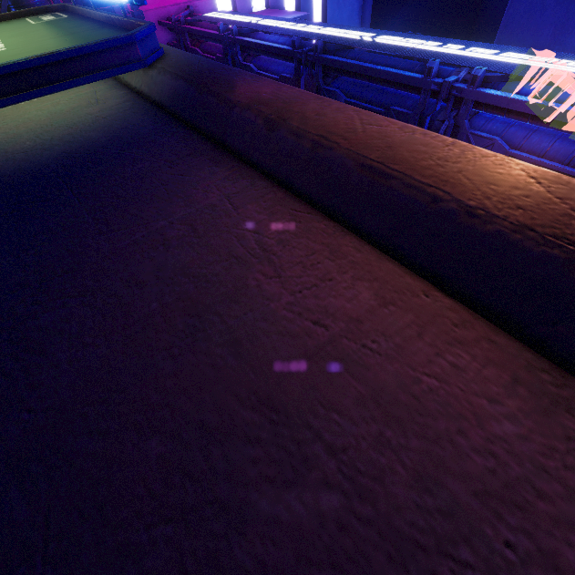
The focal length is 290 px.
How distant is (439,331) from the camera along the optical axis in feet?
5.51

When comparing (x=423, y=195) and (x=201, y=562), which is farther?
(x=423, y=195)

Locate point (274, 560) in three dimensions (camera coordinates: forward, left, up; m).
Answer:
(1.13, 0.05, -1.05)

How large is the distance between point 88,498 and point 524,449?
1.95m

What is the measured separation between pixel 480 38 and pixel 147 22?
5395cm

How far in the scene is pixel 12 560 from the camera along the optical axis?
1198 mm

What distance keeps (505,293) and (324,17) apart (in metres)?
28.8

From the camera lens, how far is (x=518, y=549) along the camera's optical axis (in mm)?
1096

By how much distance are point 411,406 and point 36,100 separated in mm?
7494

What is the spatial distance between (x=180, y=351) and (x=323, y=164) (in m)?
1.83

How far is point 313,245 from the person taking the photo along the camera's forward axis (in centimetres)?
222

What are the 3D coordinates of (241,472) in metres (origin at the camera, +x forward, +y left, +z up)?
(1.33, 0.21, -0.84)

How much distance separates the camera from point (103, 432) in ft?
4.88

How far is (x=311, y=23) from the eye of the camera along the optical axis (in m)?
10.5

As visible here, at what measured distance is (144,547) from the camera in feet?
3.91

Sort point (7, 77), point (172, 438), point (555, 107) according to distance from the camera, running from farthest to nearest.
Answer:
point (555, 107), point (7, 77), point (172, 438)

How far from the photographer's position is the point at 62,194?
119 inches

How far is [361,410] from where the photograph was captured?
1.45 meters

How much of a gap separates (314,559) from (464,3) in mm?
54398

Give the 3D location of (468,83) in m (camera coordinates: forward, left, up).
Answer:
(6.26, -3.90, 4.39)

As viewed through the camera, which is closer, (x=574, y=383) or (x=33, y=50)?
(x=574, y=383)

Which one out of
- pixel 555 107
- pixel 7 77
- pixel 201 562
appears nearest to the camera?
pixel 201 562

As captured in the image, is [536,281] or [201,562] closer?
[201,562]
